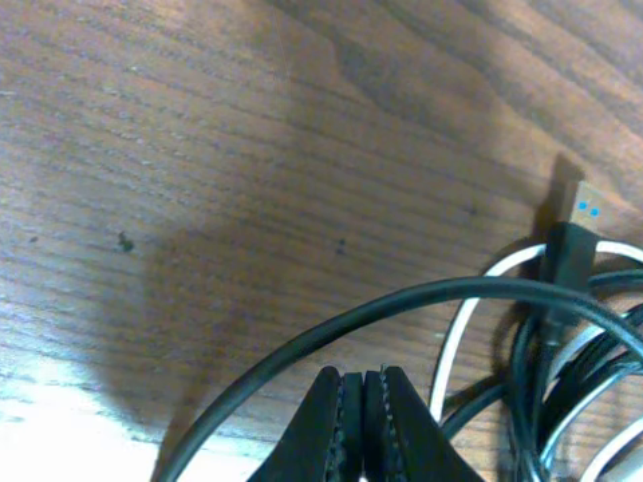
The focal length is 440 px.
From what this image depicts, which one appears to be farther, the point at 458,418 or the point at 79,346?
the point at 458,418

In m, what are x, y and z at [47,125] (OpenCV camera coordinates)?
(-0.056, -0.024, 0.095)

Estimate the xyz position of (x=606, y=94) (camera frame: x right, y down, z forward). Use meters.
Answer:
(0.087, -0.045, 0.125)

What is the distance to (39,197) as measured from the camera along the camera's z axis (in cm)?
9.6

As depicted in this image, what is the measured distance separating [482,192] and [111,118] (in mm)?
93

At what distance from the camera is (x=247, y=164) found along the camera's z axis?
10.4 centimetres

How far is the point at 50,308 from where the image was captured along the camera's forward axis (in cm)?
9.8

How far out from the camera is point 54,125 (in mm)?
95

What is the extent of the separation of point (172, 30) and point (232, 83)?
0.65 inches

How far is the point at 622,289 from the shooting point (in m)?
0.13

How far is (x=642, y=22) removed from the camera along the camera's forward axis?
0.13 metres

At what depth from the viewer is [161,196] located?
0.10 m

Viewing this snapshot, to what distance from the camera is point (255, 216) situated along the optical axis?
0.10m

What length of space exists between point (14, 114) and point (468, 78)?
106 mm

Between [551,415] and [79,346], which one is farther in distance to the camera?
[551,415]

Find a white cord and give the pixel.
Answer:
(458, 335)

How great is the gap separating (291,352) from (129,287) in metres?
0.04

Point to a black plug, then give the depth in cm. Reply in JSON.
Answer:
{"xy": [574, 221], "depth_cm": 12.5}

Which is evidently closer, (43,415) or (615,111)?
(43,415)
